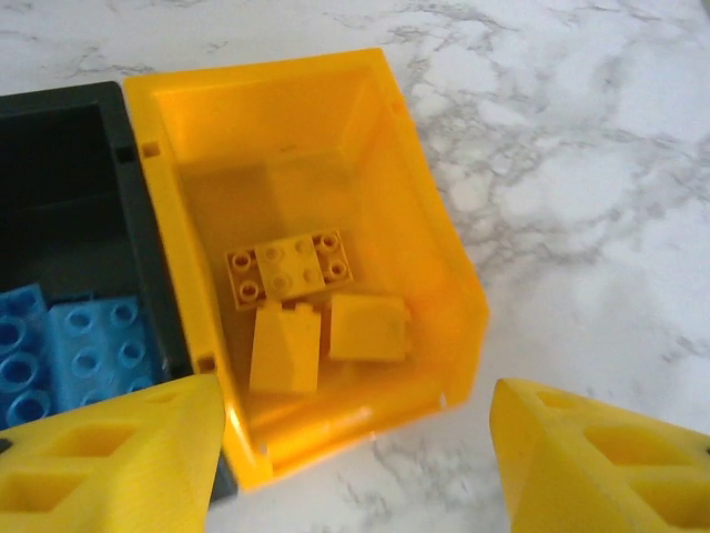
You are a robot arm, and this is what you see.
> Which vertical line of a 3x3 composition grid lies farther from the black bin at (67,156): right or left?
right
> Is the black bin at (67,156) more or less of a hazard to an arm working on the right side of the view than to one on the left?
less
